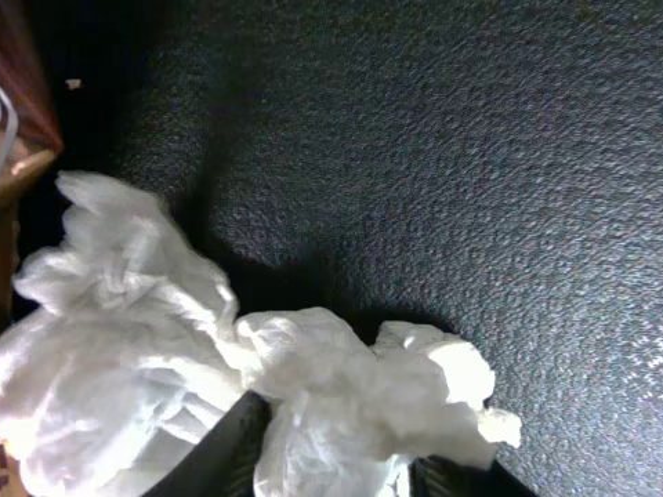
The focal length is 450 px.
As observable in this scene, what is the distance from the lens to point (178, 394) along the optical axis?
0.392 ft

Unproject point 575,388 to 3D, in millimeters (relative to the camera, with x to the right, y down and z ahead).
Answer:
(59, 34, 107)

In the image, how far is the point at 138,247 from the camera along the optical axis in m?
0.117

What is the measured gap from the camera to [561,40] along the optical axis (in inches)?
3.52

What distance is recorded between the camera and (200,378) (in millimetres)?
119

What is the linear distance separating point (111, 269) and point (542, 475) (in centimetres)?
12.4

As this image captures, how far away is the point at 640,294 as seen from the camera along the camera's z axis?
0.098 meters

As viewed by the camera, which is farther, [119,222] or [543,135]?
[119,222]

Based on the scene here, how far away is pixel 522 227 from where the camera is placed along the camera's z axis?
0.100 metres

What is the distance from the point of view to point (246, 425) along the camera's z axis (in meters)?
0.077

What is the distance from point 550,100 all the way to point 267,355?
8.5cm

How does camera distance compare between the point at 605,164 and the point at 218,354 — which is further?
the point at 218,354

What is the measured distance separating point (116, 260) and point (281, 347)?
0.160ft

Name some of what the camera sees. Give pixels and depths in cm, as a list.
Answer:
- crumpled white paper napkin [176, 373]: 11.9 cm

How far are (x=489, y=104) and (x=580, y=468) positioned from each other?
9.3 cm

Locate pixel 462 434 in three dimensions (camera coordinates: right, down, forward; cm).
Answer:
(2.1, 3.0, 7.1)

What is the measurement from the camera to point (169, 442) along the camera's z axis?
12.1cm
